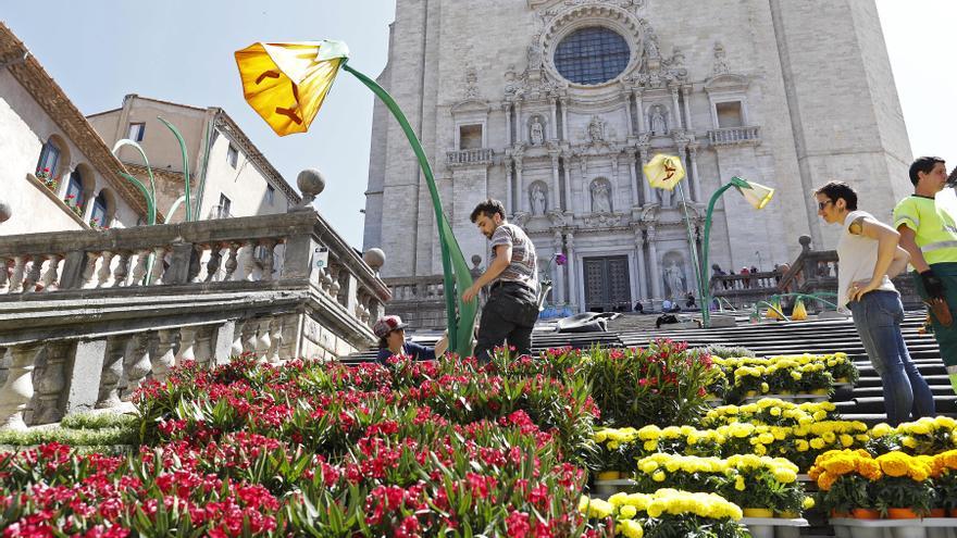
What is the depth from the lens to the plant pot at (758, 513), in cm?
261.9
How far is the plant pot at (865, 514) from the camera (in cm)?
255.5
